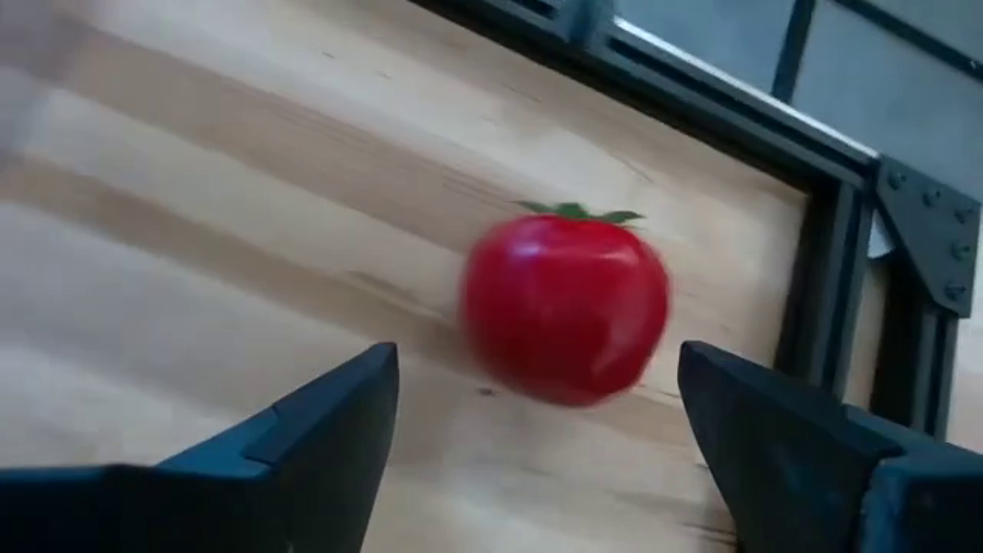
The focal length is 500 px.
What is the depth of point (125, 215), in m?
0.18
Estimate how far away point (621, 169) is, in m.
0.23
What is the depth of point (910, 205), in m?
0.24
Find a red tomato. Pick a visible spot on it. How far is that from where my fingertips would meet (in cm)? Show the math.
Where the fingertips would meet: at (548, 363), depth ≈ 10.9 cm
Red tomato: at (567, 304), depth ≈ 15.4 cm
Forward = object depth − fingertip depth = 15.4 − 10.9 = 4.5 cm
Right of the fingertips ≈ 1.0 cm
Down from the fingertips ≈ -1.0 cm
Total distance = √(forward² + right² + down²) = √(4.5² + 1.0² + (-1.0)²) = 4.7 cm
